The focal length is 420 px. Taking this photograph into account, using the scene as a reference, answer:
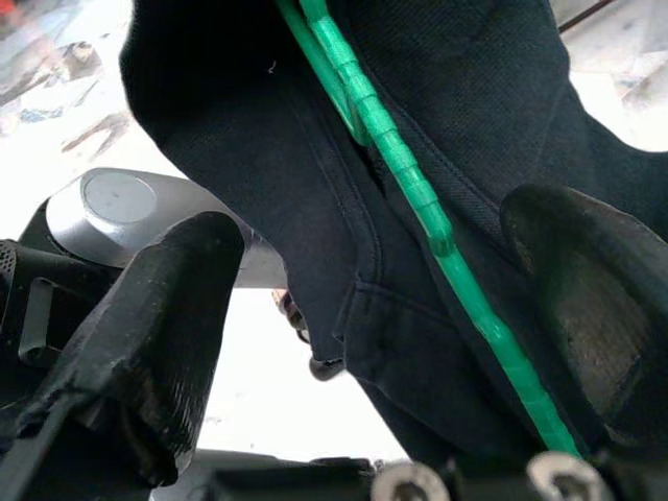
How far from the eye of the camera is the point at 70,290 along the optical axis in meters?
0.24

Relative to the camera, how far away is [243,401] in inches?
32.73

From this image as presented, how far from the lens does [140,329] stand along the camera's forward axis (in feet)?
0.20

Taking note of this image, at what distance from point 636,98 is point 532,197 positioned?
38.15 inches

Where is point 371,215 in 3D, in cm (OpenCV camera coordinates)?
(1.1, -1.0, 13.3)

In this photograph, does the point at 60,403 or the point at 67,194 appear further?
the point at 67,194

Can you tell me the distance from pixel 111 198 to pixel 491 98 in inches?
9.84

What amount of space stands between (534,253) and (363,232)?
58 millimetres

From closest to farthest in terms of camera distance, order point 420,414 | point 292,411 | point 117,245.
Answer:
1. point 420,414
2. point 117,245
3. point 292,411

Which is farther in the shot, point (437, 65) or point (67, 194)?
point (67, 194)

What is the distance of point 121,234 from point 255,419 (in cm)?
64.5

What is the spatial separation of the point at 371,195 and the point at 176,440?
0.283ft

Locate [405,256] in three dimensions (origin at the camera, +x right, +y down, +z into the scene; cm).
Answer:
(2.2, 0.3, 13.6)

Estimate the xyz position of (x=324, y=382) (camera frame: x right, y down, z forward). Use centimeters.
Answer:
(-2.4, 25.7, 79.4)

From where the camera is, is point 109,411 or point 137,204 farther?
point 137,204

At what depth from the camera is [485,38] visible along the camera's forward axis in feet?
0.36

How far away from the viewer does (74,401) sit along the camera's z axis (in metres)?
0.07

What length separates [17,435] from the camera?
0.07 metres

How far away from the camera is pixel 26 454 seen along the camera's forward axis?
6.5 cm

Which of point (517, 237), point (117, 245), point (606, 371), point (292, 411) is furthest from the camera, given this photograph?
point (292, 411)

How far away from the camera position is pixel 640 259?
0.06 meters

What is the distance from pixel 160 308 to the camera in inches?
2.41

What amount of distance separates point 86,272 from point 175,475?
22.1cm
